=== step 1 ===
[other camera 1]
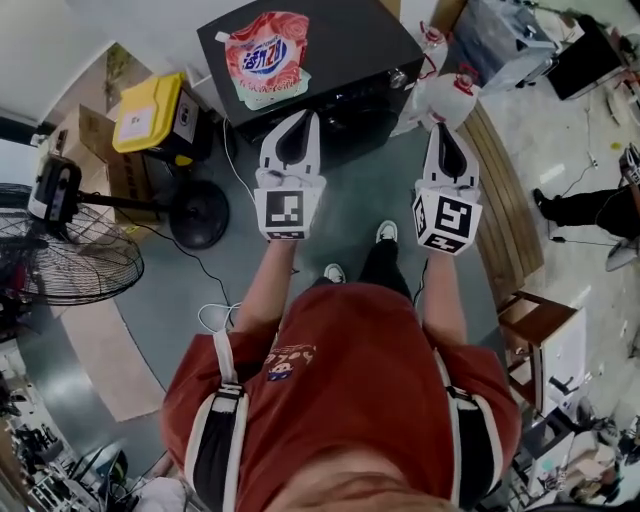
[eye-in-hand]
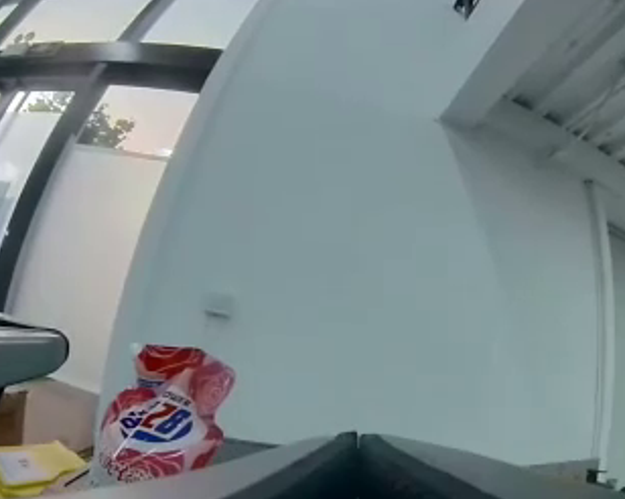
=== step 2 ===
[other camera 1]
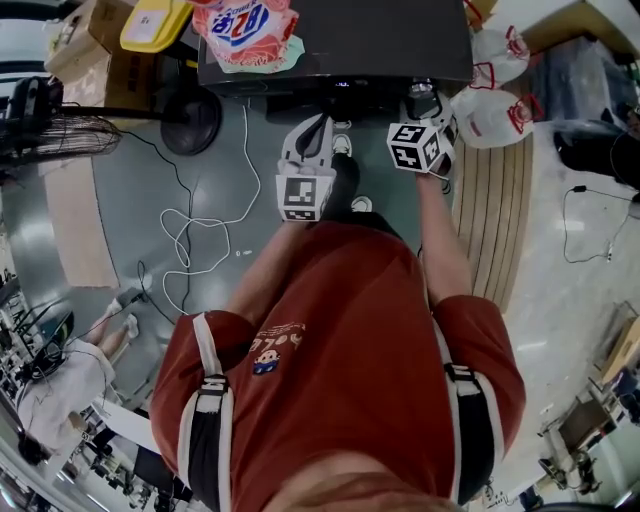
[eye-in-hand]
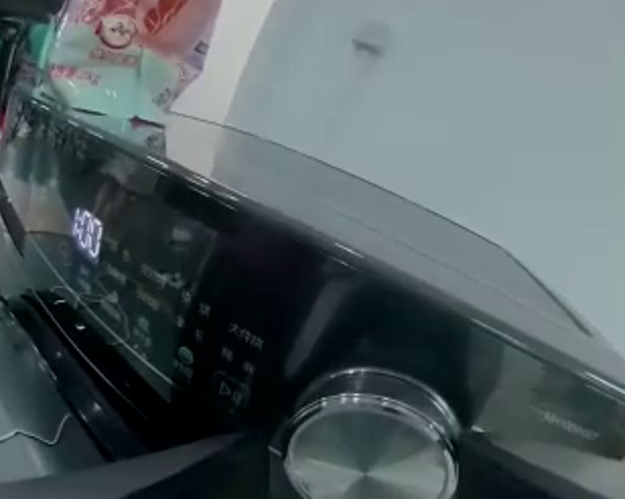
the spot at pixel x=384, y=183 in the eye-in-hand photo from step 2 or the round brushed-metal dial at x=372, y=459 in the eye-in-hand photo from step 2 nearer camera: The round brushed-metal dial at x=372, y=459 in the eye-in-hand photo from step 2
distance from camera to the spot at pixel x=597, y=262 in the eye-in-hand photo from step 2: 2.0 feet
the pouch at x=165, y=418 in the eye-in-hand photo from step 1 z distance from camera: 1.2 feet
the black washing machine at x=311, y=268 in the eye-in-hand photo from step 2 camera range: 0.3 feet
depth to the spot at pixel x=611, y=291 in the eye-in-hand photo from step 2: 2.0 feet
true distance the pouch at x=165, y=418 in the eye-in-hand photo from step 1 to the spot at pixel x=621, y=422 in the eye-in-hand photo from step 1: 8.6 feet
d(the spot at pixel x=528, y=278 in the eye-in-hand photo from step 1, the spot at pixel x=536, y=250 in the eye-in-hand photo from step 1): 0.6 feet
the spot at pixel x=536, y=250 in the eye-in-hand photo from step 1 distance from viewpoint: 4.4 feet
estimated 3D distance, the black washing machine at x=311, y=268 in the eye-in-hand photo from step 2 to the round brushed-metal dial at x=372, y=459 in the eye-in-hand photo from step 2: 0.2 feet
